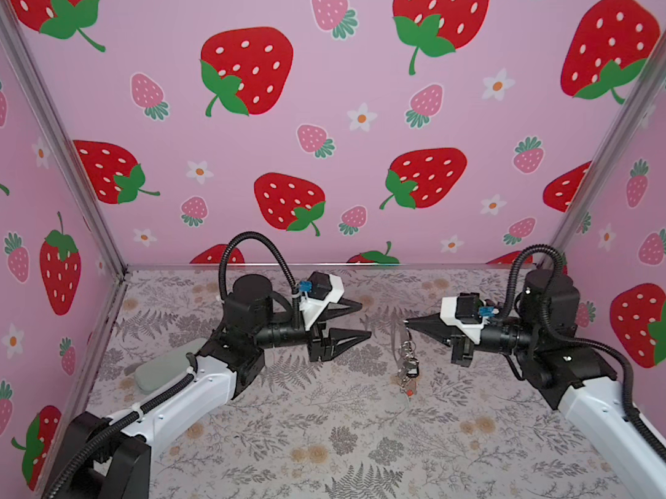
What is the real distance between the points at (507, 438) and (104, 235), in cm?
107.4
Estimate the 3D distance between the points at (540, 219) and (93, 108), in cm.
109.0
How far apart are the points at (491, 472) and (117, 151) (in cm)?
104.6
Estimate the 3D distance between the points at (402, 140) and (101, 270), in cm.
84.2
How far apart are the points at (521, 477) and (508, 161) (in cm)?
69.1
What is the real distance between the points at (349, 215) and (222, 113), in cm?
39.8
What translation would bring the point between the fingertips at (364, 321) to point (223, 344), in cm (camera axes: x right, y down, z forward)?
-21.8, 3.2, -7.7
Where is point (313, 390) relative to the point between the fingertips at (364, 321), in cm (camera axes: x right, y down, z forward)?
-8.1, 16.2, 26.1
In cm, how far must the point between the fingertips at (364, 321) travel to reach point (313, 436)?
32.4
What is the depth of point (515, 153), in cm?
102.6
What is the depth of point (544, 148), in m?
1.016
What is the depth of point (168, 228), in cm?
118.7
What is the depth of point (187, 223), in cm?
117.4
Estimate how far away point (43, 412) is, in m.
0.937
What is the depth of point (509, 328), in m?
0.630
